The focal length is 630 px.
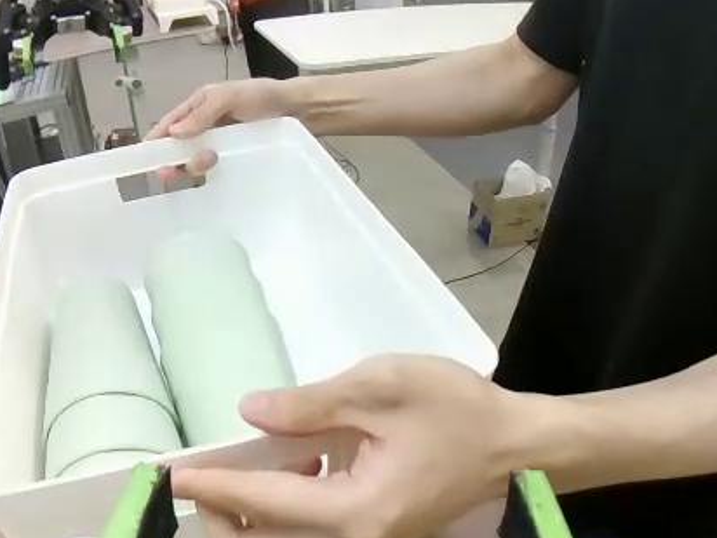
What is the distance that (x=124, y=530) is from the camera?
3.98 inches

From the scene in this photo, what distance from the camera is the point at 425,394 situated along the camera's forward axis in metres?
0.260

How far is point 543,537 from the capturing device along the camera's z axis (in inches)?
4.08

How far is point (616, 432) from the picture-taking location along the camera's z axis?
0.280 meters
